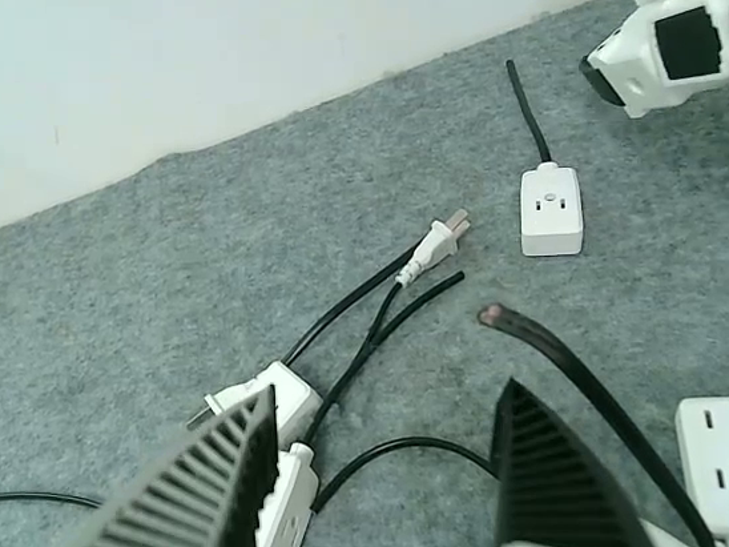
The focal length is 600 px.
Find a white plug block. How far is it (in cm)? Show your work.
Position in the image: (550, 198)
Endpoints: (522, 210), (580, 208)
Size in the image = sqrt((580 - 522)^2 + (210 - 208)^2) = 58 px
True size: about 2.9 cm
Depth = focal length * true size / size in the image = 600 * 2.9 / 58 = 30.0 cm
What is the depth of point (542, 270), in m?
0.32
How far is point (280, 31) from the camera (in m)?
0.42
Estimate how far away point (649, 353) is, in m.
0.27
